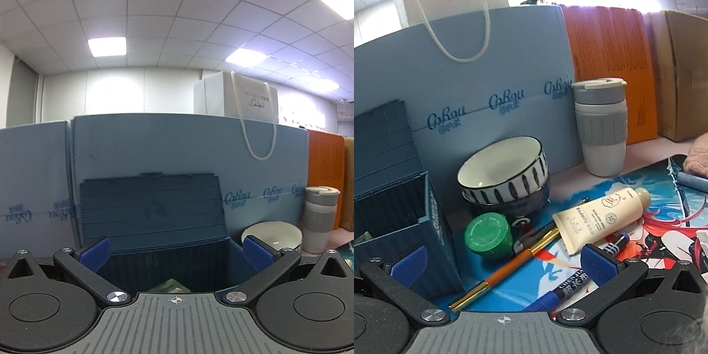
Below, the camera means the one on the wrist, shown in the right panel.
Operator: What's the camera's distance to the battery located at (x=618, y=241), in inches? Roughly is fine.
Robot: Close to 8 in.
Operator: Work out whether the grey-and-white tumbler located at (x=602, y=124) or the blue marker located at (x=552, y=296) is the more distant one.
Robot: The grey-and-white tumbler, I'd say.
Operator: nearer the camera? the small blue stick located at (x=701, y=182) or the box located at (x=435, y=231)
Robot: the box
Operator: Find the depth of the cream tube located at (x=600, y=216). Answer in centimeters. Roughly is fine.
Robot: 24 cm or so.
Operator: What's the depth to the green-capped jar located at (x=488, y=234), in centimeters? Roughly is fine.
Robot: The green-capped jar located at (x=488, y=234) sits about 23 cm away.
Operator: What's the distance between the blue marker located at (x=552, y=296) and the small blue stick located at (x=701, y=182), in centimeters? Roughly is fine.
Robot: About 27 cm apart.
